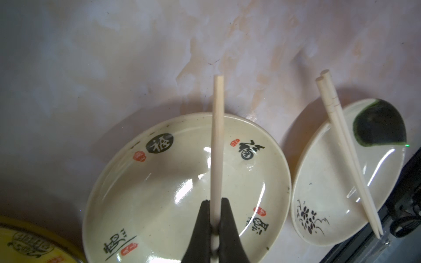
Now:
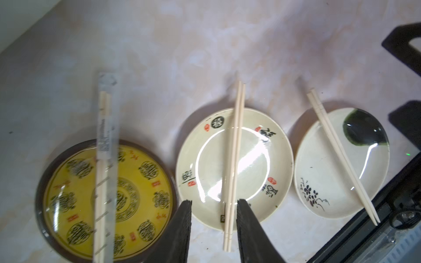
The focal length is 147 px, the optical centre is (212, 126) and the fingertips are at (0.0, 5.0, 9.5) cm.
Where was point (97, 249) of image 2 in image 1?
out of view
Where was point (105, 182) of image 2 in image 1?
out of view
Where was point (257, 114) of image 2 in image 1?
[234, 121]
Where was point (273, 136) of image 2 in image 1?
[260, 151]
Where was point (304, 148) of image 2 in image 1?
[305, 161]
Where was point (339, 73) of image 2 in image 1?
[355, 44]
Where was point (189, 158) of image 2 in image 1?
[112, 213]
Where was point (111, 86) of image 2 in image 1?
out of view
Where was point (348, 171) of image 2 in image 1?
[357, 182]
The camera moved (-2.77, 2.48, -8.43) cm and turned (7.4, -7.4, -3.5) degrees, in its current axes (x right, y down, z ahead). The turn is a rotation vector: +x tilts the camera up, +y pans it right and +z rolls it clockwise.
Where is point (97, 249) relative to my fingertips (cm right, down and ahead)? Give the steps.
Match in image 1: out of view, so can't triangulate
Estimated depth ≈ 16.5 cm
Right of the camera ≈ -12.9 cm
Down from the camera ≈ 13.0 cm
Offset = (right, down, depth) - fingertips = (-12.9, 13.0, 16.5) - (0.0, 5.0, 9.5) = (-12.9, 8.0, 7.0) cm
Would closing now pinch that exact spot? no
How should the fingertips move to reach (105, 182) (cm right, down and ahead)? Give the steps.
Match in image 1: out of view, so can't triangulate
Estimated depth ≈ 15.8 cm
Right of the camera ≈ -11.4 cm
Down from the camera ≈ 5.7 cm
Offset = (right, down, depth) - fingertips = (-11.4, 5.7, 15.8) - (0.0, 5.0, 9.5) = (-11.4, 0.7, 6.3) cm
Would closing now pinch that exact spot? no
